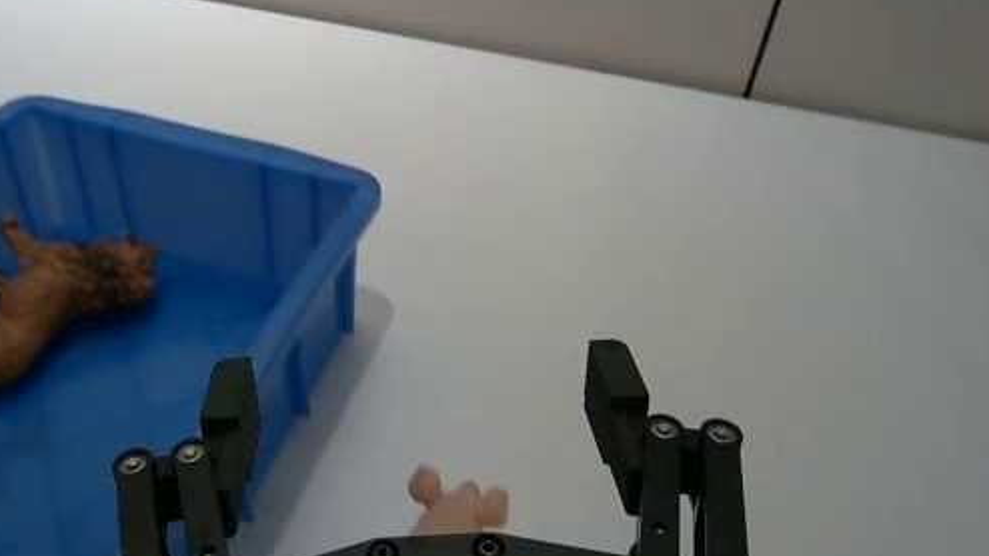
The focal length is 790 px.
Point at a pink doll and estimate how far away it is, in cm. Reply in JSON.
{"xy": [457, 501], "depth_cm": 23.6}
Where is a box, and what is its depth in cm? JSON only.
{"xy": [193, 137], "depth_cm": 33.7}
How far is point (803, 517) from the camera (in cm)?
28.4
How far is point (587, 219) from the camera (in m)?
0.419
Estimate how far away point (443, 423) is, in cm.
31.1
